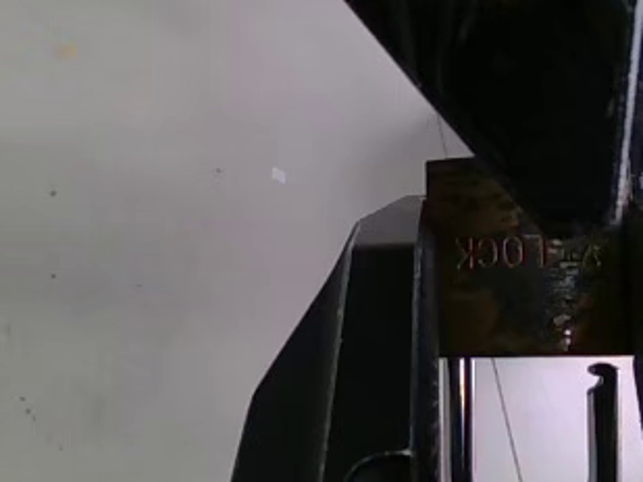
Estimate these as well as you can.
* **the spot at (232, 169) distance from viewpoint:** 281 mm
* **the spot at (223, 77) distance from lens:** 296 mm
* **sensor-to-spot at (215, 163) distance:** 278 mm
* **front-most of the spot at (396, 343), the spot at (32, 406):** the spot at (396, 343)
* **the spot at (9, 422) camera range:** 198 mm
* **camera-to-spot at (82, 306) distance:** 223 mm
